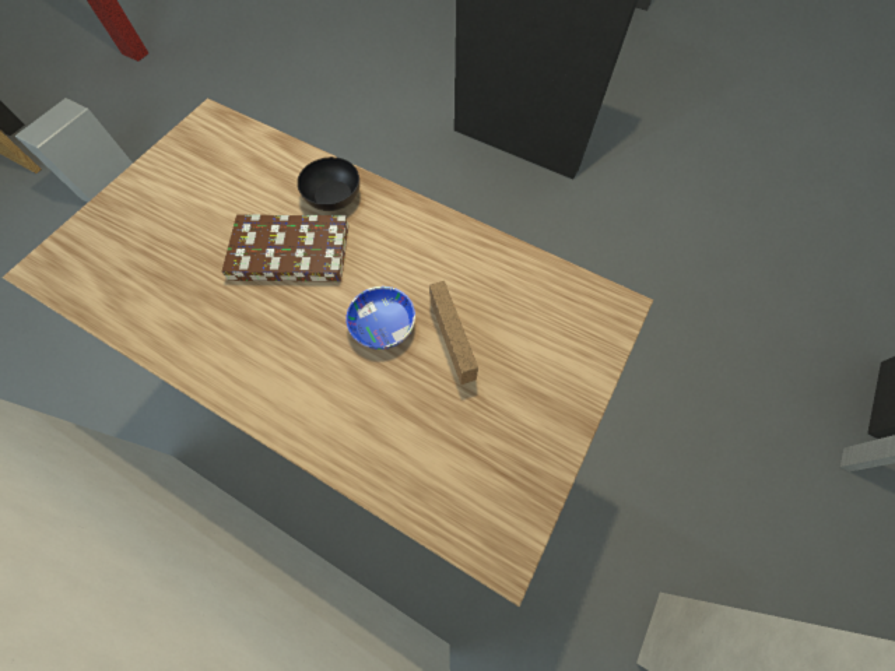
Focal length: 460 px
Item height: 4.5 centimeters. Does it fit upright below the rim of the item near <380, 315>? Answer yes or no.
no
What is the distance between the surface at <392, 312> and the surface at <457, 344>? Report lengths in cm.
roughly 15.0 centimeters
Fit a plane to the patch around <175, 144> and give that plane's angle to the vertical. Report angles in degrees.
roughly 90 degrees
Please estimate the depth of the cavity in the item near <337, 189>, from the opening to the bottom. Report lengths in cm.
roughly 4.1 centimeters
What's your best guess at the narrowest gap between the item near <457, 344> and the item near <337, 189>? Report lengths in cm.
roughly 25.4 centimeters
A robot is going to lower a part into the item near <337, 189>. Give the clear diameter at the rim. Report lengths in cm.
roughly 11.7 centimeters
